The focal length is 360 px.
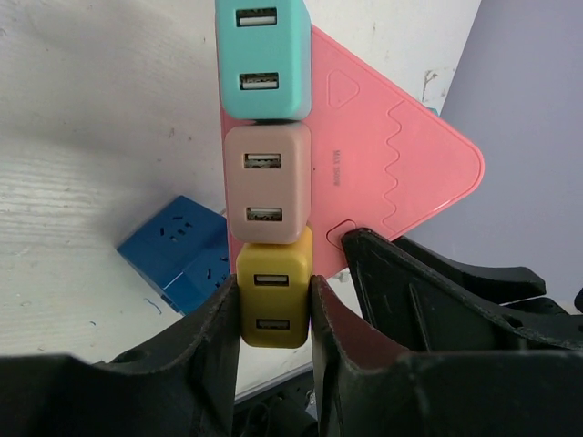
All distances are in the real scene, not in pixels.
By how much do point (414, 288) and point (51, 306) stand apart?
8.44 inches

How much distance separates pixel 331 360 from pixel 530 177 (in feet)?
2.019

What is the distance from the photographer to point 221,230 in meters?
0.227

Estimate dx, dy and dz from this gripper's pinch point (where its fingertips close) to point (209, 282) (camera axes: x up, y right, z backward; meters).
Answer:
(-0.015, -0.049, -0.082)

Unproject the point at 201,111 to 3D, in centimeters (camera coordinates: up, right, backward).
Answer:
(7.8, -6.8, -25.1)

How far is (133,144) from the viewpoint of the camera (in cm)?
22.2

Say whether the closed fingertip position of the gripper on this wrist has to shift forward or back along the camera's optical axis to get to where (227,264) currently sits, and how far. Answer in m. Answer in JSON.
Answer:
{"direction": "forward", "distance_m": 0.089}

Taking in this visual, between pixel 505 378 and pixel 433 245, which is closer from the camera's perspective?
pixel 505 378

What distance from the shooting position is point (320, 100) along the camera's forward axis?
145 millimetres

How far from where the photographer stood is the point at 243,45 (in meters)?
0.106

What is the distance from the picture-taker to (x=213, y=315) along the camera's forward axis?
3.91 inches

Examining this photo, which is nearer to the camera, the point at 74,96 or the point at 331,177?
the point at 331,177

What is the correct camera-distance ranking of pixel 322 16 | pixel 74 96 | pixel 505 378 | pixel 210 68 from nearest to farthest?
1. pixel 505 378
2. pixel 74 96
3. pixel 210 68
4. pixel 322 16

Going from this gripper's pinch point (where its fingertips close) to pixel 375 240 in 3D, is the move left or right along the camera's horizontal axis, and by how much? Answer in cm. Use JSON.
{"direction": "right", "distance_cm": 4.3}

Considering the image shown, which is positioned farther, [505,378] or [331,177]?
[331,177]

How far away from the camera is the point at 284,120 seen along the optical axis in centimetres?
12.1

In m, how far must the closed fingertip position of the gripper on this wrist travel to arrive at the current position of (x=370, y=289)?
0.045

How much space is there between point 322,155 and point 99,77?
138mm

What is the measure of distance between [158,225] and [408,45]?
1.227 feet

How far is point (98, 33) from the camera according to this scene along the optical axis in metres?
0.188

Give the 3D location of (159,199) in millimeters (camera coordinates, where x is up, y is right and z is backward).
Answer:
(15, -97, -249)

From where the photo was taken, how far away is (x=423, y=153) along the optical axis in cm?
15.1

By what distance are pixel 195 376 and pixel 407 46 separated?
466mm

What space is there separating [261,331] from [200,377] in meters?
0.063

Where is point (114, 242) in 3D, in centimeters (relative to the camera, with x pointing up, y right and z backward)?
(-1.4, -12.2, -23.4)

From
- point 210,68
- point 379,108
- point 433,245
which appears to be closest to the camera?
point 379,108

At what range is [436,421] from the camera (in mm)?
30
